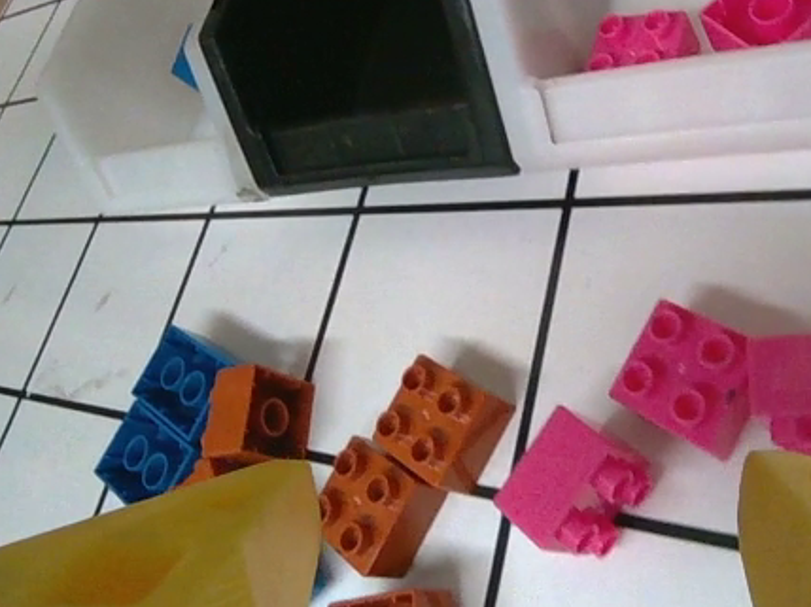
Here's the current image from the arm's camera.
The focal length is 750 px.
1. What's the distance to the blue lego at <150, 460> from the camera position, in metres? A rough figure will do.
Roughly 0.28 metres.
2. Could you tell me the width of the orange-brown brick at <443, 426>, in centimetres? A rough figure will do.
Just about 4 centimetres.
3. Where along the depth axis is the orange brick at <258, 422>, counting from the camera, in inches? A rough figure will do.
I'd estimate 10 inches.
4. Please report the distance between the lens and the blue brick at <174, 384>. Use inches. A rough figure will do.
12 inches.
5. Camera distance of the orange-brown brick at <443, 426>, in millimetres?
Maybe 229 millimetres.
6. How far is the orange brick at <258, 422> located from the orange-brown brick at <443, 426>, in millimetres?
~76 millimetres
